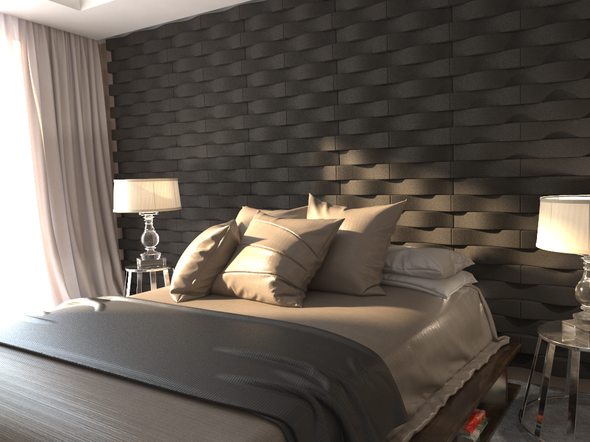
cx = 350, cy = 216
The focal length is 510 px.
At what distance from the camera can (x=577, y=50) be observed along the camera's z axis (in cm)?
262

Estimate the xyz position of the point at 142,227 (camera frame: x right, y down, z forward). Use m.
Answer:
(-1.84, 0.10, 4.48)

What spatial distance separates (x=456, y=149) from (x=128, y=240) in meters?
3.17

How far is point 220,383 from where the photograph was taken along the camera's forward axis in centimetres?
153

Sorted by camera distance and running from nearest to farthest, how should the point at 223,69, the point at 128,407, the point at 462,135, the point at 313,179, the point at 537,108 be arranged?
the point at 128,407
the point at 537,108
the point at 462,135
the point at 313,179
the point at 223,69

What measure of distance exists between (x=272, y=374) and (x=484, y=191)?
177 centimetres

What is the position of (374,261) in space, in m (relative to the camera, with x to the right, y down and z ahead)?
(0.12, 0.23, 2.61)

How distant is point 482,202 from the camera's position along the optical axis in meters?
2.95

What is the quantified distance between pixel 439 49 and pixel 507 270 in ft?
4.43

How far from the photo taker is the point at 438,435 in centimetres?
187

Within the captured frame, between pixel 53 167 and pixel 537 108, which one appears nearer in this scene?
pixel 537 108

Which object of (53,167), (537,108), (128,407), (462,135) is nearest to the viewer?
(128,407)

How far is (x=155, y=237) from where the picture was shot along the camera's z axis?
3.69 m

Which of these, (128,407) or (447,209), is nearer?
(128,407)

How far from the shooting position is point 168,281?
11.9 ft

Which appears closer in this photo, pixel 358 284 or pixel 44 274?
pixel 358 284

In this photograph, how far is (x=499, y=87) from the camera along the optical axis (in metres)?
2.83

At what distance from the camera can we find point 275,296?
236cm

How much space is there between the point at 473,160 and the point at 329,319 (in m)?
1.34

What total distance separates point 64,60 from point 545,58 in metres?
3.82

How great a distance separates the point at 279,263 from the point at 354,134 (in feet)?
4.08

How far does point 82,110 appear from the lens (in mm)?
4470

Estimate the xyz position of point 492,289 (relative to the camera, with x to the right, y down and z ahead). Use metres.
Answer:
(0.82, 0.43, 2.92)
